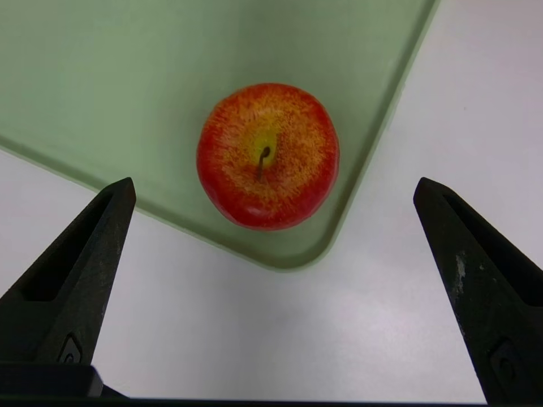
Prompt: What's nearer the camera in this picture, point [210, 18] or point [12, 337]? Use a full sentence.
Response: Weighing point [210, 18] against point [12, 337] for camera distance, the nearer is point [12, 337].

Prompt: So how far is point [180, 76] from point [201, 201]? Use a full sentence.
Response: Point [180, 76] and point [201, 201] sit about 9 cm from each other.

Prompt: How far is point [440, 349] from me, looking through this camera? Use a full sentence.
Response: Measured from the camera, point [440, 349] is 24 cm away.

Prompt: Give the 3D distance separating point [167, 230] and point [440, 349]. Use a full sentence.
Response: As the crow flies, point [167, 230] to point [440, 349] is 20 cm.

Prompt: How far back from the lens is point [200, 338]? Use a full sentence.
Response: The camera is separated from point [200, 338] by 26 cm.

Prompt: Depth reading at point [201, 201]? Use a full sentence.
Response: Measured from the camera, point [201, 201] is 25 cm away.

